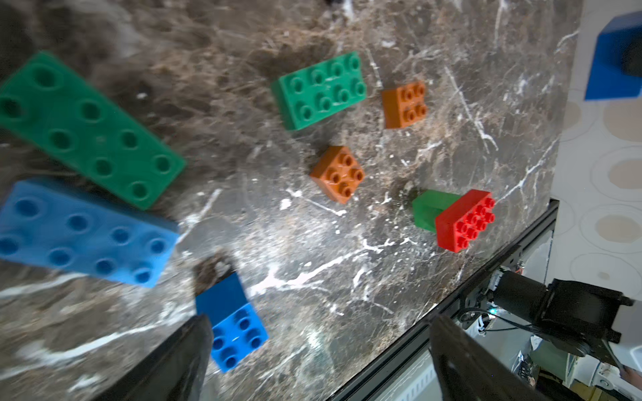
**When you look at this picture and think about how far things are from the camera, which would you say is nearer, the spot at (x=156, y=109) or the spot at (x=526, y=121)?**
spot at (x=156, y=109)

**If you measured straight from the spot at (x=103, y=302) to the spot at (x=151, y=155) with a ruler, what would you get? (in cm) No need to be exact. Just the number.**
9

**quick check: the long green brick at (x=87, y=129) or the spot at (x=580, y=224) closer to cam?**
long green brick at (x=87, y=129)

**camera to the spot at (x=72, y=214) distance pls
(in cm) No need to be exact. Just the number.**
10

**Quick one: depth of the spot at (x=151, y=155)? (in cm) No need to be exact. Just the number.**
11

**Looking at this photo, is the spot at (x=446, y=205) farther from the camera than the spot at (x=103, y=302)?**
yes

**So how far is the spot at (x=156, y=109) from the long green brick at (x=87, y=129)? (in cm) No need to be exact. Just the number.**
4

